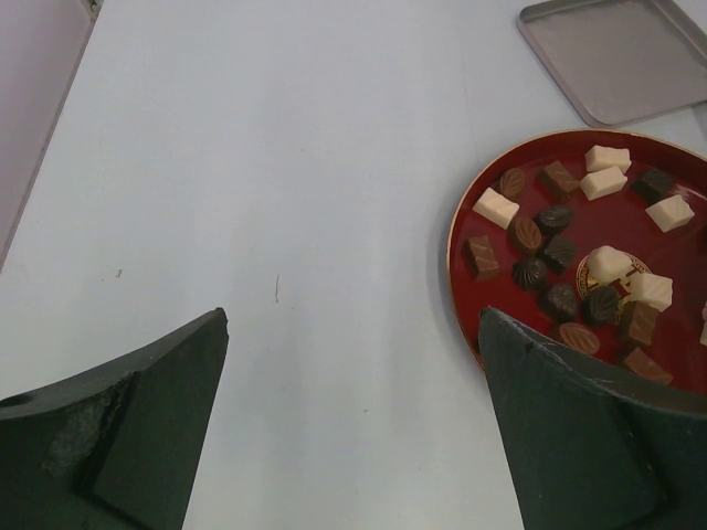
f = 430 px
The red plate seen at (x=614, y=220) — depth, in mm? 391 millimeters
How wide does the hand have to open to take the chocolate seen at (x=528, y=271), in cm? 2.8 centimeters
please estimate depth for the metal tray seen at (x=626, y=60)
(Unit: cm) 48.0 centimeters
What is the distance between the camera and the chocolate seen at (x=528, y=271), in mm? 356 millimeters
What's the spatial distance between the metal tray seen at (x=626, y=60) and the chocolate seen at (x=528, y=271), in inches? 12.3 inches
